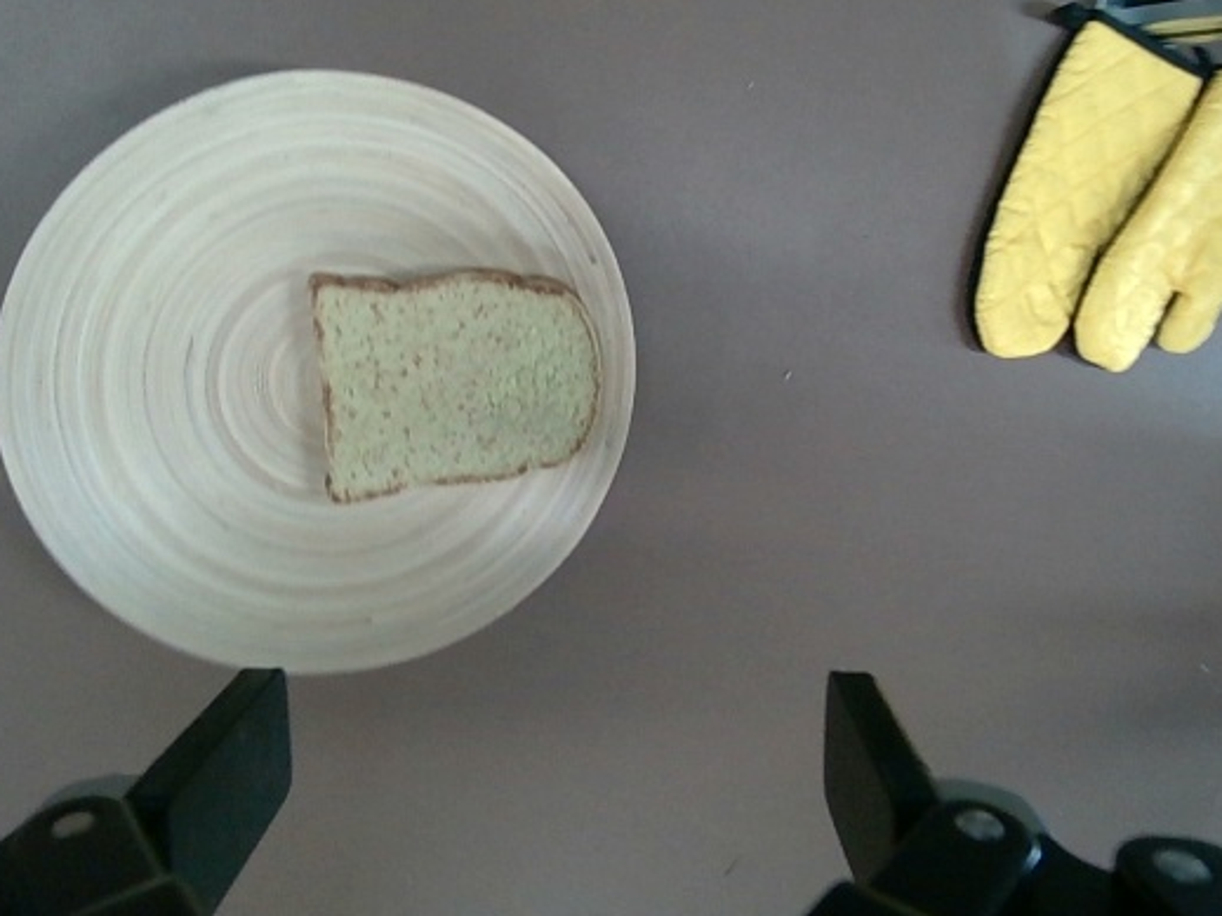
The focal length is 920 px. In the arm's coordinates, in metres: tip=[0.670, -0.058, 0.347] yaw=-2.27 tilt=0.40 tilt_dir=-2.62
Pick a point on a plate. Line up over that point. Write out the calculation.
Plate: at (161, 422)
Spot straight below the gripper: (352, 375)
Gap right in the picture ≈ -0.090 m
Gap up in the picture ≈ -0.017 m
Picture right, in the arm's axes = (cos(yaw), sin(yaw)) = (cos(-2.27), sin(-2.27)) = (-0.644, -0.765)
Picture up, in the arm's axes = (-sin(yaw), cos(yaw)) = (0.765, -0.644)
Move = gap right · picture right + gap up · picture up = -0.090 · (-0.644, -0.765) + (-0.017) · (0.765, -0.644) = (0.045, 0.080) m
Target = tip + move = (0.670, -0.058) + (0.045, 0.080) = (0.715, 0.022) m
Length of the move = √(0.045² + 0.080²) = 0.092 m
Lined up already (within 0.02 m)? 0.092 ≥ 0.02, so no
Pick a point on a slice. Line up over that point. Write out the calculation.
Slice: at (462, 380)
Spot straight below the gripper: (352, 375)
Gap right in the picture ≈ 0.054 m
Gap up in the picture ≈ -0.007 m
Picture right, in the arm's axes = (cos(yaw), sin(yaw)) = (cos(-2.27), sin(-2.27)) = (-0.644, -0.765)
Picture up, in the arm's axes = (-sin(yaw), cos(yaw)) = (0.765, -0.644)
Move = gap right · picture right + gap up · picture up = 0.054 · (-0.644, -0.765) + (-0.007) · (0.765, -0.644) = (-0.040, -0.037) m
Target = tip + move = (0.670, -0.058) + (-0.040, -0.037) = (0.630, -0.095) m
Length of the move = √((-0.040)² + (-0.037)²) = 0.054 m
Lined up already (within 0.02 m)? 0.054 ≥ 0.02, so no
